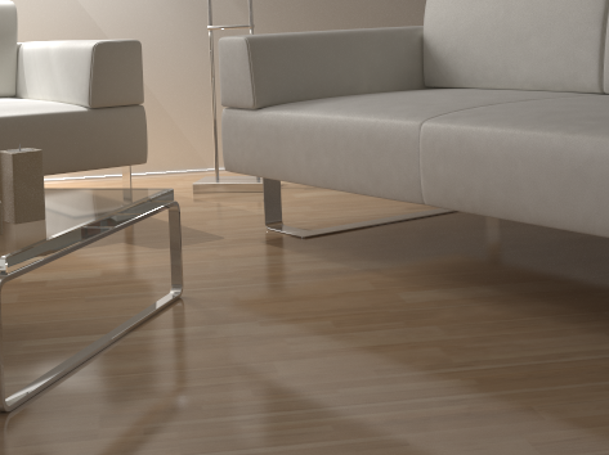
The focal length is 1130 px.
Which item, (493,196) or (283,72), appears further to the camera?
(283,72)

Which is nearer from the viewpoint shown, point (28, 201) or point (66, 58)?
point (28, 201)

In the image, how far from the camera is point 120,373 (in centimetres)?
209

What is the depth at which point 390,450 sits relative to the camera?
66.8 inches

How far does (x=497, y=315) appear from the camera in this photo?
2.37 meters

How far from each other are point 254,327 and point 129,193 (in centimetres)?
43

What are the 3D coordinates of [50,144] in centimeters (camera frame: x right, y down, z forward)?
(-75, -24, 334)

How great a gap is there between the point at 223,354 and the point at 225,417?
1.10 feet

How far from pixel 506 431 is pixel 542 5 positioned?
158cm

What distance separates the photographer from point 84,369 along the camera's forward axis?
2.12m

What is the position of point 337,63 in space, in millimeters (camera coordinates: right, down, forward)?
(98, -471, 3243)

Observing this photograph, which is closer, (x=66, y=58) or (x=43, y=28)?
(x=66, y=58)

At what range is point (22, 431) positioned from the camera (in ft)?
5.99

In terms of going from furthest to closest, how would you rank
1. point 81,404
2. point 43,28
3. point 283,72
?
point 43,28
point 283,72
point 81,404

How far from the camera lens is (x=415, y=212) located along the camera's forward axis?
3.57 meters

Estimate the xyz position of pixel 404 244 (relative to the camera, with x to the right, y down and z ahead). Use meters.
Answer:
(0.27, 0.04, 3.10)

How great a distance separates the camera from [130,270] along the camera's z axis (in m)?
2.92

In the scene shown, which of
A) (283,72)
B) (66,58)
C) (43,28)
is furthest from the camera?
(43,28)

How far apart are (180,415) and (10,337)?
2.07 ft

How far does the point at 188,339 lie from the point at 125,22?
2565 mm

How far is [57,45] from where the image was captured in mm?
3615

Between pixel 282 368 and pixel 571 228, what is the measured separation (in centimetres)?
62

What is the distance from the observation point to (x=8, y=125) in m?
3.26
